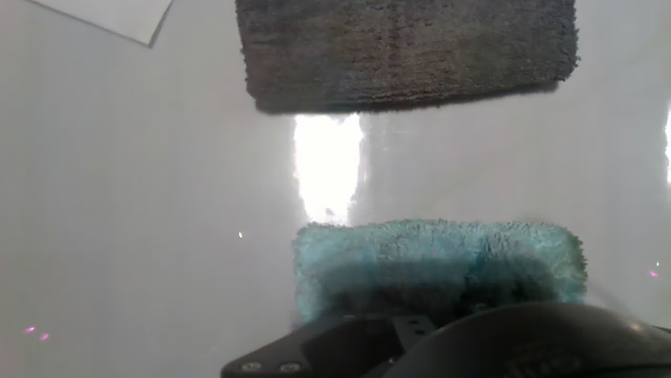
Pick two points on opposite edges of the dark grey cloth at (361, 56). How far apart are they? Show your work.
Real size ≈ 18.6 cm
Edge pixels: (244, 56), (576, 56)
Size in pixels = 576 − 244 = 332 px
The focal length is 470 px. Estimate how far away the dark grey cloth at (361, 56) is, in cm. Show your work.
Depth = focal length × real size / size in pixels = 470 × 18.6 / 332 = 26.3 cm
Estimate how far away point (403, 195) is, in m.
0.298
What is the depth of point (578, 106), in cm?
30.1
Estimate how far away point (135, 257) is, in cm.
29.7
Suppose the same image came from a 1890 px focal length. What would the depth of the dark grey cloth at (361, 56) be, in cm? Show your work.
Depth = focal length × real size / size in pixels = 1890 × 18.6 / 332 = 105.9 cm
